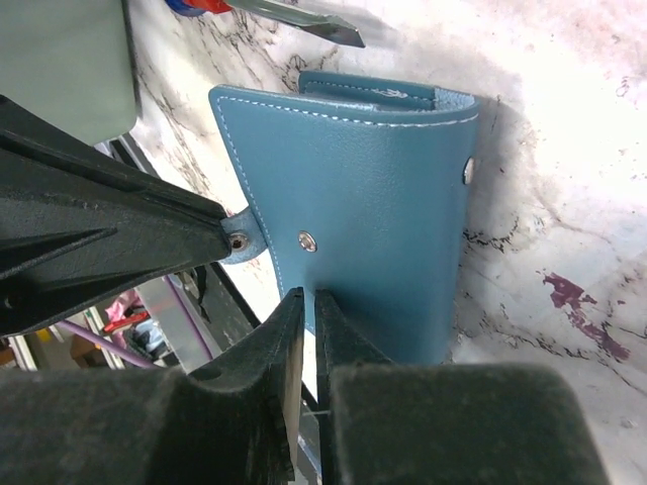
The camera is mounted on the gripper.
distance from camera to pixel (x=41, y=358) ... 195cm
nearer the camera, pixel (x=185, y=59) or pixel (x=255, y=84) ... pixel (x=255, y=84)
depth excess of pixel (x=131, y=15) over pixel (x=590, y=16) ... 18cm
pixel (x=568, y=110) depth (from camera) ... 8cm
depth reading for pixel (x=510, y=58) ... 9cm
